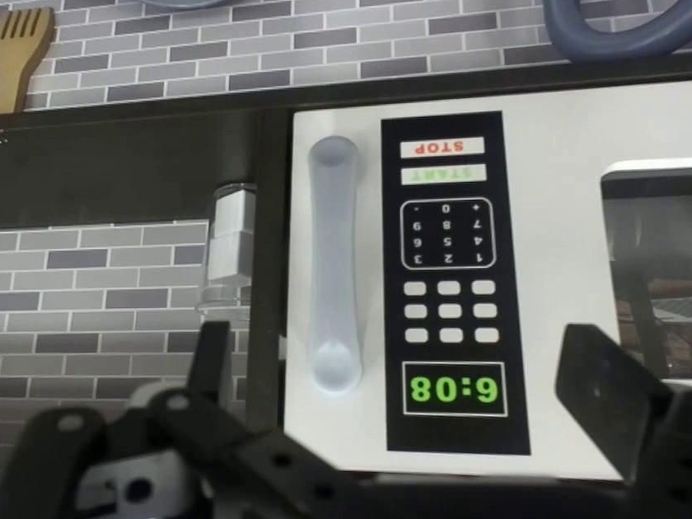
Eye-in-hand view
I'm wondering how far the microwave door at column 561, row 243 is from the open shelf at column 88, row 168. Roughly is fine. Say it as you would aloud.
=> twenty-three centimetres
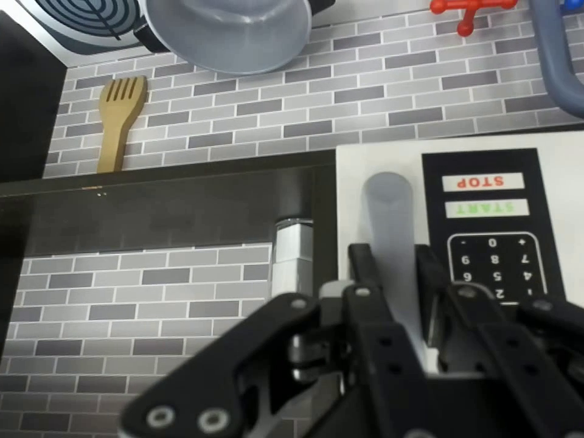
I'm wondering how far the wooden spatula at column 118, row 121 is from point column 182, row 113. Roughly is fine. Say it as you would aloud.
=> six centimetres
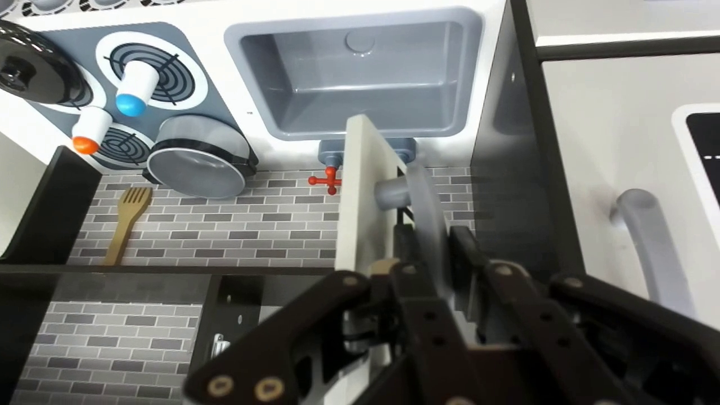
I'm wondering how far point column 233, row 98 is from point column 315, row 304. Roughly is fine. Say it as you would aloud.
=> forty-five centimetres
